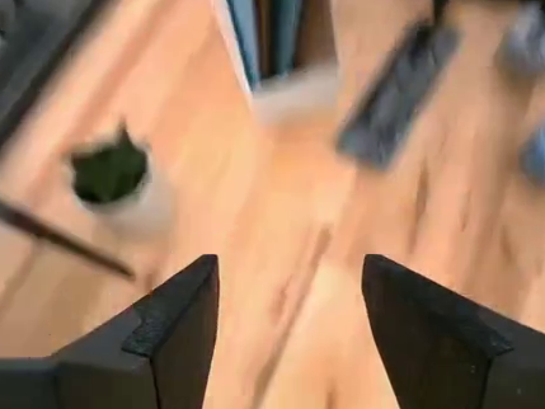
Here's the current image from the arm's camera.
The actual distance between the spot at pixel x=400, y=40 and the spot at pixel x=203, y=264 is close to 43.9 cm.
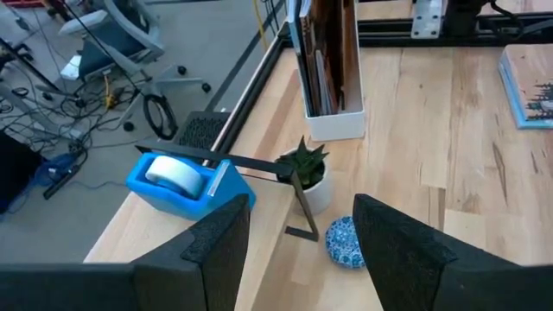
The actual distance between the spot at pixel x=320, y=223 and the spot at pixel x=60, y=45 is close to 361.3 cm.
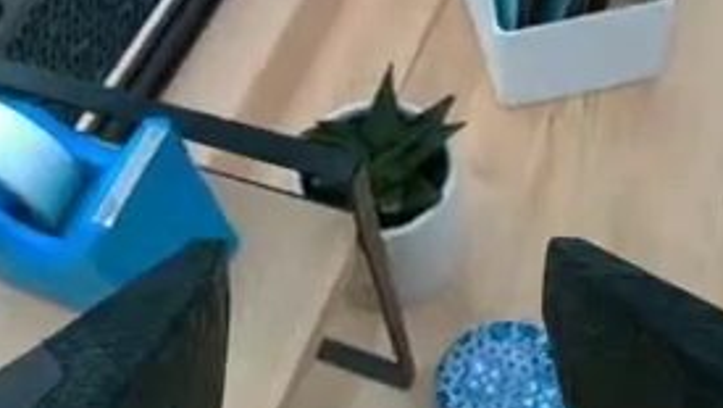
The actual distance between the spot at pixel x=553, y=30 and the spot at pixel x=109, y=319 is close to 38.2 cm.
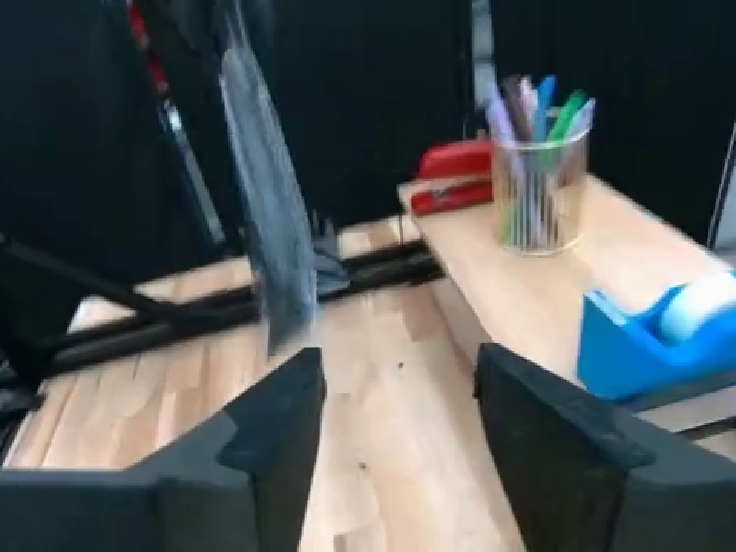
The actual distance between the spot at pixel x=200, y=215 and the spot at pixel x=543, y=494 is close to 146.8 cm.
